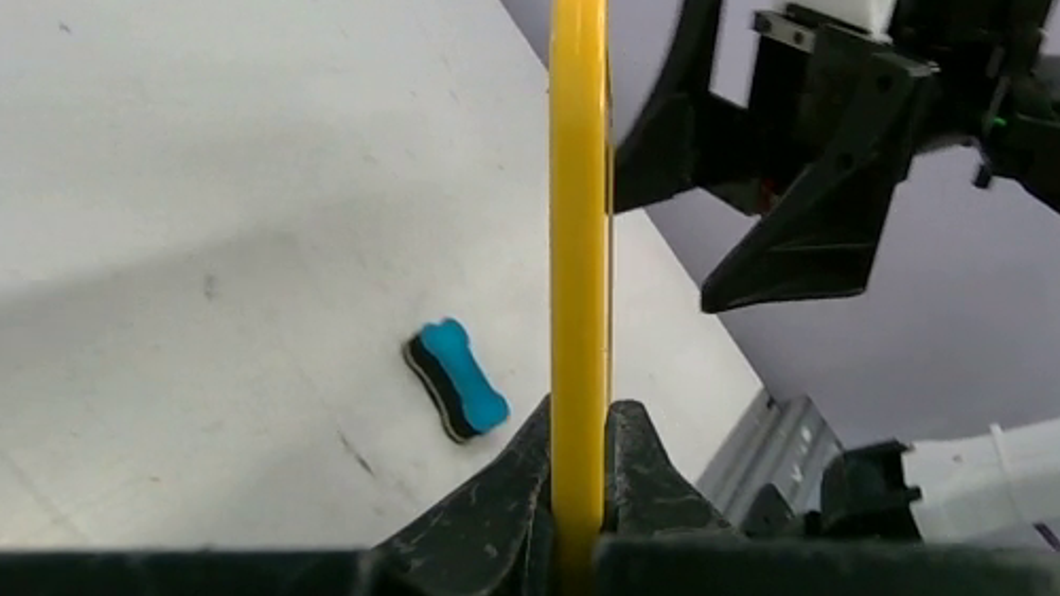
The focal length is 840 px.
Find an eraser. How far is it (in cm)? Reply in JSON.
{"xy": [442, 357], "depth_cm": 48.6}
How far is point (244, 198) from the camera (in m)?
0.46
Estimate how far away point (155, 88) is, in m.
0.45
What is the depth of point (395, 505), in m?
0.43
